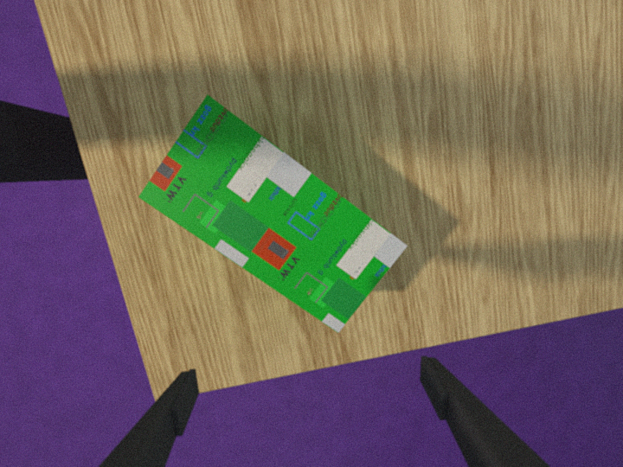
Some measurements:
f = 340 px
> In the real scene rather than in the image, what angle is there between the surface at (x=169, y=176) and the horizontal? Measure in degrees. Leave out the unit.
0
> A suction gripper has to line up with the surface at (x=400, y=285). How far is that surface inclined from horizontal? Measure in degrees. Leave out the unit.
0
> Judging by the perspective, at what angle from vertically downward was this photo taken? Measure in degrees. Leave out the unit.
11
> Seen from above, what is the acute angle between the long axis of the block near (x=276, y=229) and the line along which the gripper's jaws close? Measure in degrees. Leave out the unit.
39
